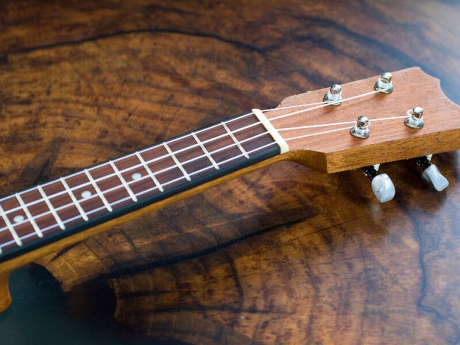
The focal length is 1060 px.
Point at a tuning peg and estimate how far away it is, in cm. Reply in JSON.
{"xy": [380, 183], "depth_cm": 70.1}
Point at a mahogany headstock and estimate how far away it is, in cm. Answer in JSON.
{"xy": [383, 132], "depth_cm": 71.4}
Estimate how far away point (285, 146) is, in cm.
69.4
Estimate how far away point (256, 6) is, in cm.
85.6
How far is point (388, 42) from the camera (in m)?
0.819
